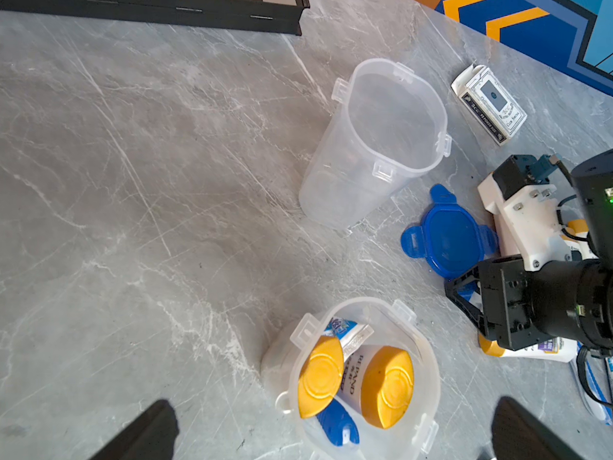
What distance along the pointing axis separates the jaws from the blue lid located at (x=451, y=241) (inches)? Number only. 10.5
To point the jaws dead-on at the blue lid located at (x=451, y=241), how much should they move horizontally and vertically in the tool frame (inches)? right 5.2, then down 3.6
